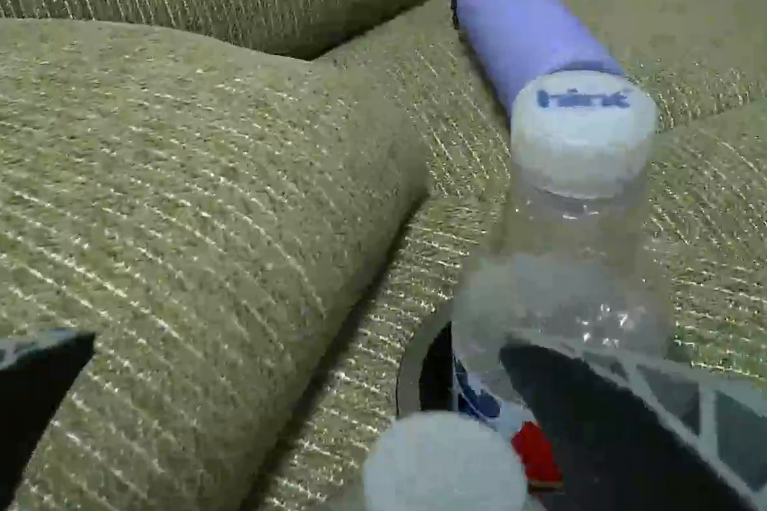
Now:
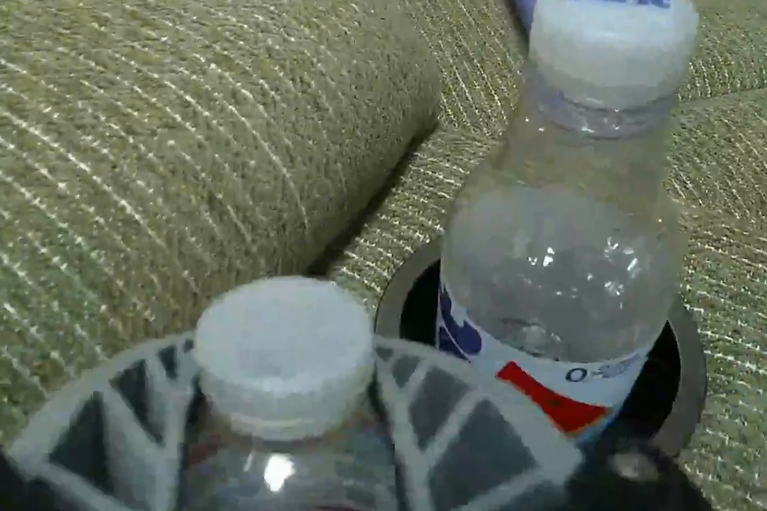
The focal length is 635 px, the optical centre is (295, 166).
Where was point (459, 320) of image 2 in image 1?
[477, 389]
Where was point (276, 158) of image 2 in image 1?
[290, 258]
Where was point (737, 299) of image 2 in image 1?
[723, 328]
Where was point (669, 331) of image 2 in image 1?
hidden
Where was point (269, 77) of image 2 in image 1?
[274, 183]
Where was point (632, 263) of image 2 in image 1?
[624, 319]
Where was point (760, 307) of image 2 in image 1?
[745, 333]
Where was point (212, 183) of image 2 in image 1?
[236, 291]
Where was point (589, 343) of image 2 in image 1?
hidden
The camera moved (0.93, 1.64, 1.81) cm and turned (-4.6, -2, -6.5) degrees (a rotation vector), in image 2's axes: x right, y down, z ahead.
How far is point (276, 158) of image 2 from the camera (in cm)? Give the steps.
Match in image 1: (290, 258)
Lens distortion: small
With the camera's turn undone = (290, 258) rotated by (4.6, 2, 6.5) degrees = (305, 207)
Disparity in y = 207 − 158 = 49 px
Pixels from centre = 207 − 166 = 41 px
Depth = (focal length × move down − pixels from centre × move ahead) / disparity = (635 × 1.64 − 41 × 1.81) / 49 = (1041.4 − 74.21) / 49 = 967.19 / 49 = 19.7 cm
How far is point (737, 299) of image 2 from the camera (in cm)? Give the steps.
Match in image 1: (723, 328)
Lens distortion: too large to triangulate
Depth by eye ≈ 21.1 cm
